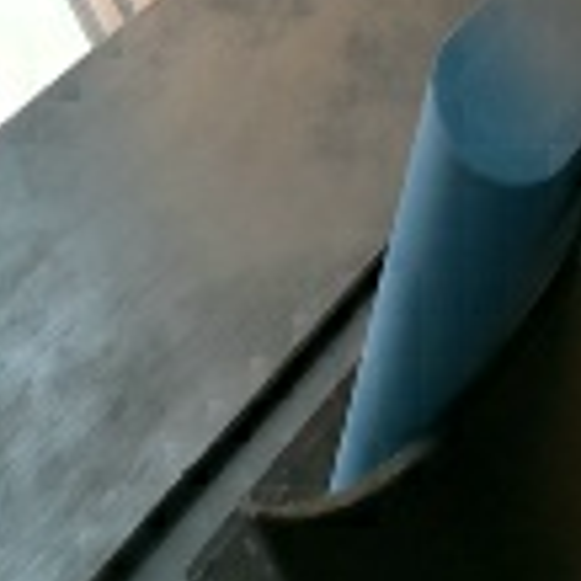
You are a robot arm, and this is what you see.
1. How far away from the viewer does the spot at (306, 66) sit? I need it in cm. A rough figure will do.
46 cm
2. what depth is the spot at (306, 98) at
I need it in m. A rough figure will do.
0.45 m
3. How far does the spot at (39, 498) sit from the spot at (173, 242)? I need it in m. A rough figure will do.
0.11 m
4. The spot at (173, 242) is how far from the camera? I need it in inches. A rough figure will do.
16 in
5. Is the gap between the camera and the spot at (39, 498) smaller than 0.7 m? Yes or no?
yes
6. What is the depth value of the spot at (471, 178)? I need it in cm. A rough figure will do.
11 cm
